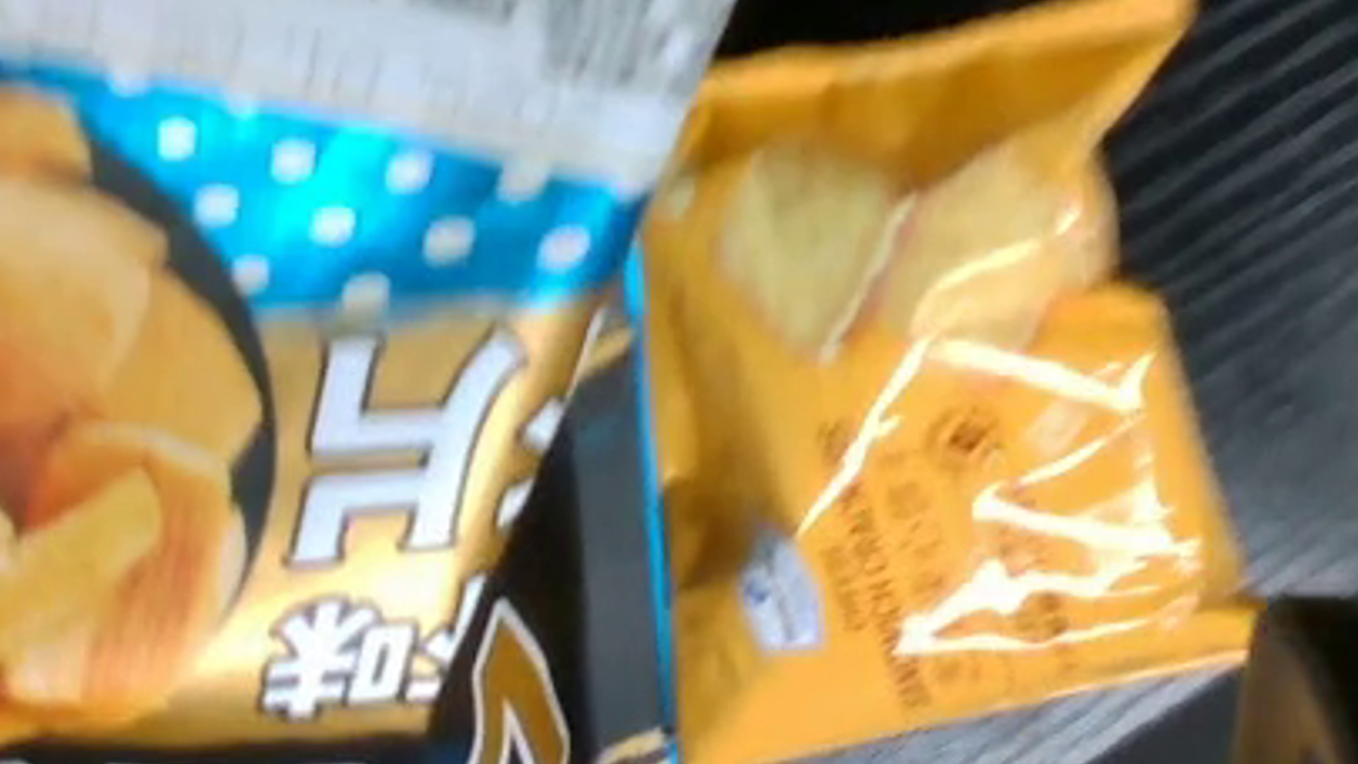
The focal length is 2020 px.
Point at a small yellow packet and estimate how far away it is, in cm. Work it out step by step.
Pixel: (940, 494)
Edge pixels: (910, 40), (972, 714)
Apparent span = sqrt((972 - 910)^2 + (714 - 40)^2) = 677 px
Real span: about 7.2 cm
Depth = focal length * real span / apparent span = 2020 * 7.2 / 677 = 21.5 cm
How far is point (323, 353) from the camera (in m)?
0.17
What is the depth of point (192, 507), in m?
0.17
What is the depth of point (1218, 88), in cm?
23.0
